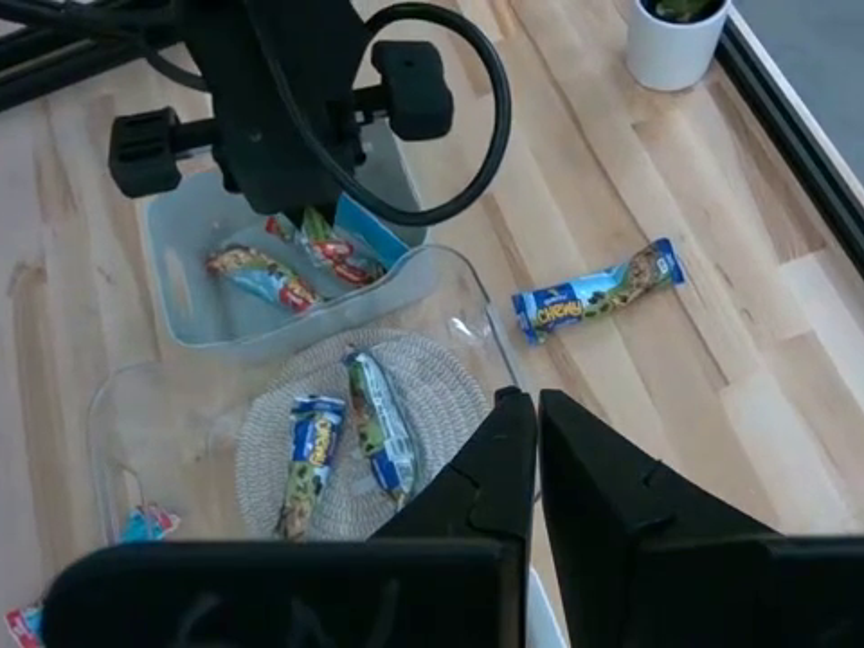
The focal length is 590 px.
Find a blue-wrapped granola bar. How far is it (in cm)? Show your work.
Pixel: (591, 296)
Opposite edges: (518, 322), (679, 260)
Size in pixels = √((679 - 518)² + (322 - 260)²) = 173 px
Actual size ≈ 13.0 cm
Distance from the camera = focal length · actual size / size in pixels = 590 · 13.0 / 173 = 44.3 cm
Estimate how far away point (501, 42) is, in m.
0.547
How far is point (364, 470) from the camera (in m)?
0.424
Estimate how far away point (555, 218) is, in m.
0.482
